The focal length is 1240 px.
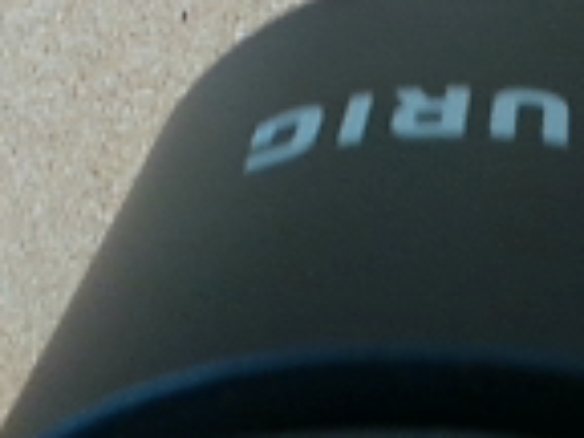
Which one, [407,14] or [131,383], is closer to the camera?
[131,383]

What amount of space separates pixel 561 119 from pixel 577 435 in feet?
0.135

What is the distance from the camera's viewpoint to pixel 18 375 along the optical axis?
0.514m

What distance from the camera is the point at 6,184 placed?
0.458 meters

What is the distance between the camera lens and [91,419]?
4.45 inches

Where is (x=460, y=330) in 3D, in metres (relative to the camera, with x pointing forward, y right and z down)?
(0.103, 0.014, 0.009)

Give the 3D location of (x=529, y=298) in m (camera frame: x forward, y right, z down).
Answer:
(0.107, 0.021, 0.007)

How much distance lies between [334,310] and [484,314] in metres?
0.013

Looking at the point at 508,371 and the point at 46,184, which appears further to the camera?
the point at 46,184

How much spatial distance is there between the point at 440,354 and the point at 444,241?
1.6 cm

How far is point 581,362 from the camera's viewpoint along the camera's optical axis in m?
0.100

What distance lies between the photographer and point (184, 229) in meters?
0.134

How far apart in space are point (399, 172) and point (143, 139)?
12.44 inches

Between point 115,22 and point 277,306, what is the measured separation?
0.311 m

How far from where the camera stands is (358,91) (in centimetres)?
14.1

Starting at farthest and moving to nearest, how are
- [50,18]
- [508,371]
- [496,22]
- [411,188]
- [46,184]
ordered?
[46,184], [50,18], [496,22], [411,188], [508,371]

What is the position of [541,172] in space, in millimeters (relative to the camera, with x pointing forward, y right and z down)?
(123, 25, -5)

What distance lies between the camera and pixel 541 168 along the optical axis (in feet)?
0.405

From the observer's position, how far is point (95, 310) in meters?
0.135

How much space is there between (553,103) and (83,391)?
0.189 ft

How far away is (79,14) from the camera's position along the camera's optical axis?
0.410m

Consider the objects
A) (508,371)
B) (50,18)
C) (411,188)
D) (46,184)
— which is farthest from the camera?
(46,184)

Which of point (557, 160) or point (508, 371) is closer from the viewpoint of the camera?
point (508, 371)
